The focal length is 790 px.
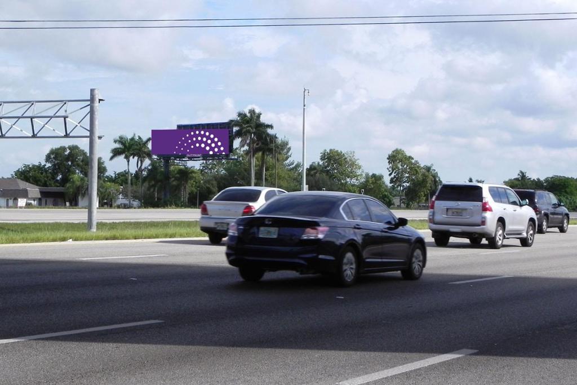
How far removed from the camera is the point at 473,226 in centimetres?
2328

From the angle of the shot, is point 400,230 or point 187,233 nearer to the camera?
point 400,230

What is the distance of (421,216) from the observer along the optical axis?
60781mm

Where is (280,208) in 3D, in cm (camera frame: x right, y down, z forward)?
(-13, 26, 1295)

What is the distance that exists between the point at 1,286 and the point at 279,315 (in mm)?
4796

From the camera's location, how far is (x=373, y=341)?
8.32 m

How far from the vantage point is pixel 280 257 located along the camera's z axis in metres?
12.1

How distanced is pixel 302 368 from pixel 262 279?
6.82 m

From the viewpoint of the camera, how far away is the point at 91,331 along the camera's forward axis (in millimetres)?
8492

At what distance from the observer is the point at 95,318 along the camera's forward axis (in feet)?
30.7

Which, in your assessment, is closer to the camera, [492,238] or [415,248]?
[415,248]

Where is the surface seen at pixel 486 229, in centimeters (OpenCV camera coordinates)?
(580, 109, 2323)

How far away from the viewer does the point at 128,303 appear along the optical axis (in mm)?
10641

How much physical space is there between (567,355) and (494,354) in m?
0.73

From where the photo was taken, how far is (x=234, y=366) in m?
7.01

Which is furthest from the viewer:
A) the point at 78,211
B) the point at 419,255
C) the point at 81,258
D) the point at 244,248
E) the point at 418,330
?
the point at 78,211

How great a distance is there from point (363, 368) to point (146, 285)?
21.0 ft

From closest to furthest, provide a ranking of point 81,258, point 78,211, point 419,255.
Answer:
point 419,255 → point 81,258 → point 78,211

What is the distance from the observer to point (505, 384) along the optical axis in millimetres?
6613

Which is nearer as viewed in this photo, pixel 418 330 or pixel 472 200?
pixel 418 330

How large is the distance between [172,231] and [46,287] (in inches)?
611

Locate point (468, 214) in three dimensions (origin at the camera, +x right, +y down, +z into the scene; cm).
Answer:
(531, 65, 2341)

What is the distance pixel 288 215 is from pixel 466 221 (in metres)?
12.0
